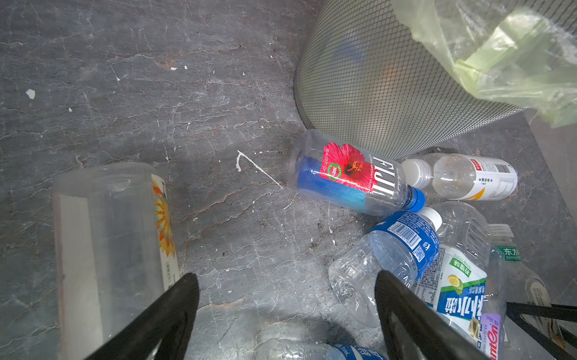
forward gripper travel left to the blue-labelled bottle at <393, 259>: 8.0 centimeters
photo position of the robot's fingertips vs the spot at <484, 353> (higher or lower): higher
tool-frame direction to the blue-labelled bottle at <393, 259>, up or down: down
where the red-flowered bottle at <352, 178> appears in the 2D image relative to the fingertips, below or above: above
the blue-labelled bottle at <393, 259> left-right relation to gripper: right
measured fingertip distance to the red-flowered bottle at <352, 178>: 13.7 centimeters
